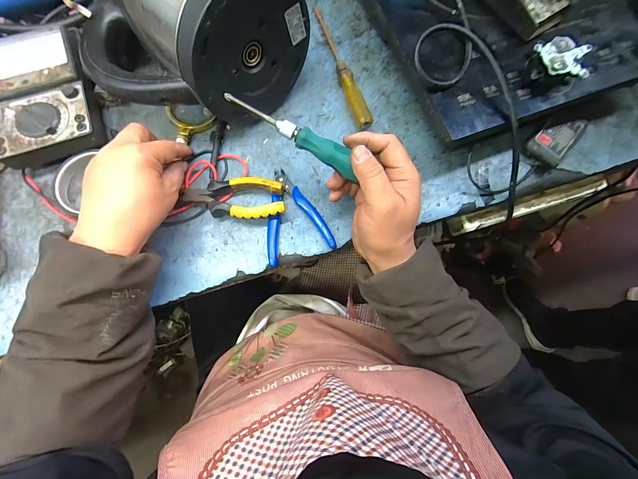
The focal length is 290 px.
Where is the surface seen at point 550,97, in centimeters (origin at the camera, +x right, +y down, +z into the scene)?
(26.8, -16.4, 33.9)

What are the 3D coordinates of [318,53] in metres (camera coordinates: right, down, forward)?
(-0.001, -0.266, 0.421)

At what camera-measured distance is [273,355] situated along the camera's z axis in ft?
1.163

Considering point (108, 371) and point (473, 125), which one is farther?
point (473, 125)

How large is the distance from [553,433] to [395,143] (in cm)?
29.3

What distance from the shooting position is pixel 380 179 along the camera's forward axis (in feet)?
0.906

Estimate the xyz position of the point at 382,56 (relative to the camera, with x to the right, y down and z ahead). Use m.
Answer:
(0.091, -0.262, 0.421)

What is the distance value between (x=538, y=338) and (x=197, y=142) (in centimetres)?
126.2

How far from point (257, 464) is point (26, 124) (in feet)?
1.451

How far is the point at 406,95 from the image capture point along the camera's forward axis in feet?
1.337

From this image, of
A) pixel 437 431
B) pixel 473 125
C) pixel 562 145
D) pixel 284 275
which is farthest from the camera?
pixel 284 275

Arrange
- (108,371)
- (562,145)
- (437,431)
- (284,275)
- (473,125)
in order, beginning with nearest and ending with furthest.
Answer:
(437,431) → (108,371) → (473,125) → (562,145) → (284,275)

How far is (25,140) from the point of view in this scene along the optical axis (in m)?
0.342

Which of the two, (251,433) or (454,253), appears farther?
(454,253)

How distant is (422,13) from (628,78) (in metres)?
0.246

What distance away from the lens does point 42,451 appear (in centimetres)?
24.6

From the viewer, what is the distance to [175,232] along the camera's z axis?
1.181ft

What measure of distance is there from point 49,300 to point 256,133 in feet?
0.921

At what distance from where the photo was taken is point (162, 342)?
1.016 m

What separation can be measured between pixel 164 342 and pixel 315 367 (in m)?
0.903

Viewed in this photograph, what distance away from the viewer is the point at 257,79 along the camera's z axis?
1.125 feet

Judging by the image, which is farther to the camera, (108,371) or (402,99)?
(402,99)

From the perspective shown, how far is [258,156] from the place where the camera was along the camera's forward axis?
0.385 m
